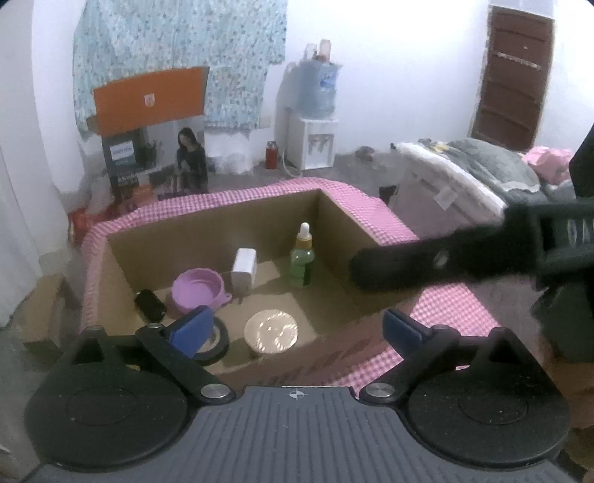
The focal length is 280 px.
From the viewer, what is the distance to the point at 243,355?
11.22 inches

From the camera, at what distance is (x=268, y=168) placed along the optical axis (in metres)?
1.747

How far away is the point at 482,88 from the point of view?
215.3 centimetres

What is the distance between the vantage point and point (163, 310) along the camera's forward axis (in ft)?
1.029

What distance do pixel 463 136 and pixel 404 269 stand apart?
124.36 inches

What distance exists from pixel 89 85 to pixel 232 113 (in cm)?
93.8

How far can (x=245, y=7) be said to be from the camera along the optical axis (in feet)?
3.801

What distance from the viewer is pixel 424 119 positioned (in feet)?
7.026

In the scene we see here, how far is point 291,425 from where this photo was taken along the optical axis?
50mm

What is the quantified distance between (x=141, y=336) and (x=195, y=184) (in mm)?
1142

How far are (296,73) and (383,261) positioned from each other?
1816 mm

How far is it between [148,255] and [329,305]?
24.2cm

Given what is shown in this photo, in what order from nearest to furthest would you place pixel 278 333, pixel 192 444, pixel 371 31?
pixel 192 444 → pixel 278 333 → pixel 371 31

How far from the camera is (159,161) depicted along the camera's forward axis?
0.974 metres

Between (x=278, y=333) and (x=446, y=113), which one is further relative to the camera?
(x=446, y=113)

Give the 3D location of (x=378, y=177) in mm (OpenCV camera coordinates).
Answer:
(538, -465, 1813)

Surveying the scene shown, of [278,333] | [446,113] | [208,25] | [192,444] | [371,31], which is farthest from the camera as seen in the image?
[446,113]

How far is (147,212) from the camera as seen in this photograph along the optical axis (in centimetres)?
44.5

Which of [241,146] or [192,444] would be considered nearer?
[192,444]

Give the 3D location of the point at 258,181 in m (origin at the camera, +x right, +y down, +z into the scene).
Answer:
(-0.236, -0.373, 1.596)

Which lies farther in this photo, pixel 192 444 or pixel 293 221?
pixel 293 221

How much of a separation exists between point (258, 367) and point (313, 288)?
0.647 feet

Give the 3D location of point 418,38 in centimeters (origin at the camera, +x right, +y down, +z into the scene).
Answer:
(95.9, -165.9, 163.0)
